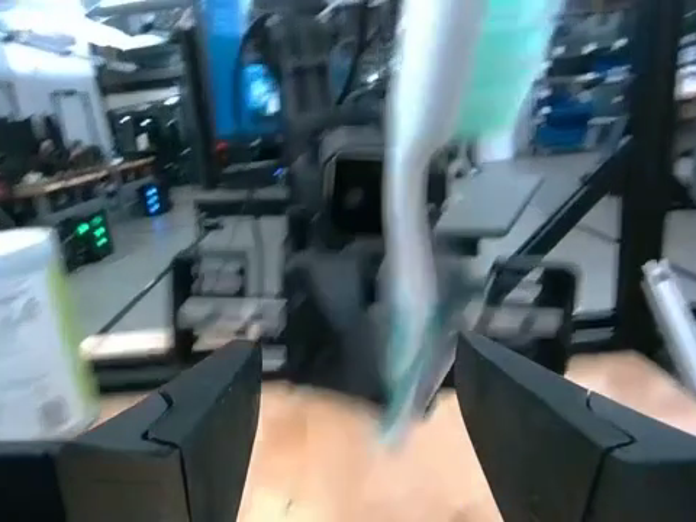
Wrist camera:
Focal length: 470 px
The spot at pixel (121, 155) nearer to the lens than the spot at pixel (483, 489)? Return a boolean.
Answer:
False
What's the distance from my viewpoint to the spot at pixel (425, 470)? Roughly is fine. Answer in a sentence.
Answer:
It's 395 millimeters away.
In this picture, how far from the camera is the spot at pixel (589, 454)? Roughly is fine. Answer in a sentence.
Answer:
The depth is 63 millimeters.
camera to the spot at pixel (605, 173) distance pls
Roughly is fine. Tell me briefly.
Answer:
508 millimeters.
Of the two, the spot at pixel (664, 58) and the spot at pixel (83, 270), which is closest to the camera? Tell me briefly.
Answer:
The spot at pixel (664, 58).
